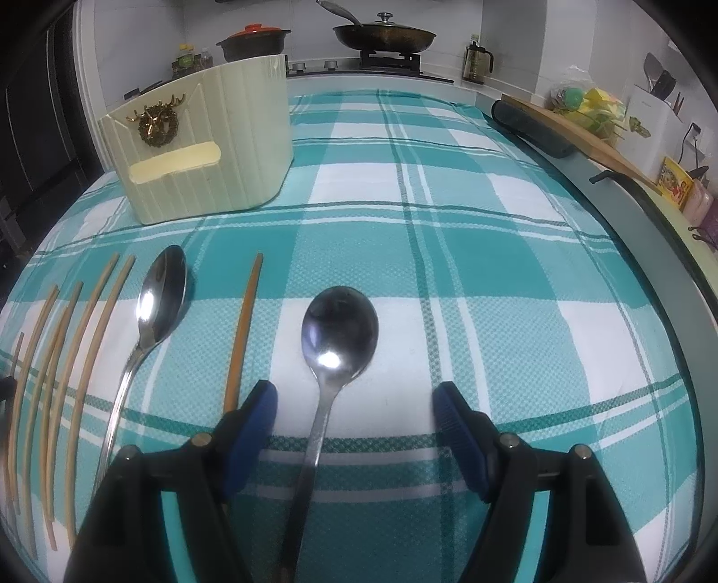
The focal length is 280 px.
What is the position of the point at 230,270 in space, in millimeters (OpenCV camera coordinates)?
(-80, -26, 165)

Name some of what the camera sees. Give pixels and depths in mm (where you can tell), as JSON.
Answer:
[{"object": "wooden board", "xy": [583, 130]}, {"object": "dark roll", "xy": [530, 128], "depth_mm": 308}, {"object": "cream utensil holder", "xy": [202, 143], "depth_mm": 152}, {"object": "clay pot", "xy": [253, 43]}, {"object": "lidded pan", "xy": [384, 35]}]

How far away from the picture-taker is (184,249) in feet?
0.588

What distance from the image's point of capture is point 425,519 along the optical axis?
0.085 meters

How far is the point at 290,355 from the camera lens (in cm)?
13.1

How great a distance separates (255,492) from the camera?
0.091 m

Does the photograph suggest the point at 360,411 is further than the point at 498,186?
No

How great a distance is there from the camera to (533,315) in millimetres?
144

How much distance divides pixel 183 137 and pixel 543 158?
1.583 feet

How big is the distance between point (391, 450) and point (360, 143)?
0.323 metres

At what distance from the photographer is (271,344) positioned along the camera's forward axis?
0.441ft

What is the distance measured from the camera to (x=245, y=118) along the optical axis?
0.147 meters

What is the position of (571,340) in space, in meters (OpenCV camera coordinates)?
(0.136, 0.019, 0.133)

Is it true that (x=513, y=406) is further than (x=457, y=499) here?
Yes

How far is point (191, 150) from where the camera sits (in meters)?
0.155

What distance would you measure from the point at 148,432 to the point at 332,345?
0.107m

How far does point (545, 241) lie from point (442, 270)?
0.377 feet

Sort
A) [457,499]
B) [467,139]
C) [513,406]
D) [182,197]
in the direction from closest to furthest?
[457,499] < [513,406] < [182,197] < [467,139]
